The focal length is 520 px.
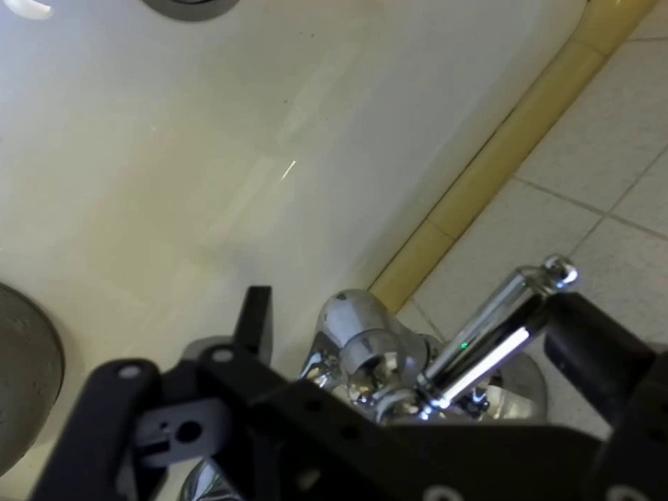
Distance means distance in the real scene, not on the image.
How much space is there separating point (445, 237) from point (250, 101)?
22.2cm

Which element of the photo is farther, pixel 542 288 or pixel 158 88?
pixel 158 88

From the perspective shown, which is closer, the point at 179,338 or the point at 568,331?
the point at 568,331

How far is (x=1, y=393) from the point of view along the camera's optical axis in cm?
41.2

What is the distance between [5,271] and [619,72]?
1.729 ft

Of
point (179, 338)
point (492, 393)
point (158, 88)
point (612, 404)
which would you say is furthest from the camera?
point (179, 338)

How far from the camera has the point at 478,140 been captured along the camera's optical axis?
383 mm

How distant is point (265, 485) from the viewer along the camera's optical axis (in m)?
0.099

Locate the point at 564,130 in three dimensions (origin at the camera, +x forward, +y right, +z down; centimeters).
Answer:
(34.7, 15.1, -7.9)

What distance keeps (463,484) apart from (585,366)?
0.081 meters

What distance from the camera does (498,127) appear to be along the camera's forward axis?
38.0 centimetres

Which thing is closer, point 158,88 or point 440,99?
point 440,99

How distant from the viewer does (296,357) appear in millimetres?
407

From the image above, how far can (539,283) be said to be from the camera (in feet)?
0.545

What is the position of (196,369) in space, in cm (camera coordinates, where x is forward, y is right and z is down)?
(11.1, -3.0, 2.6)

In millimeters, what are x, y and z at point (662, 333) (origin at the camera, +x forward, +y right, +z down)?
(225, 139, 35)

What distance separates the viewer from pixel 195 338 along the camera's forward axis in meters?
0.530

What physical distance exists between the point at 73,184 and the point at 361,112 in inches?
10.75

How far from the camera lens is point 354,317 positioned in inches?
8.68

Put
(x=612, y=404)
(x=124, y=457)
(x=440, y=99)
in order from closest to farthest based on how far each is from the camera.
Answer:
(x=124, y=457) → (x=612, y=404) → (x=440, y=99)

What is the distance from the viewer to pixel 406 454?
7.7cm

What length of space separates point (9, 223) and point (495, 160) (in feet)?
1.391
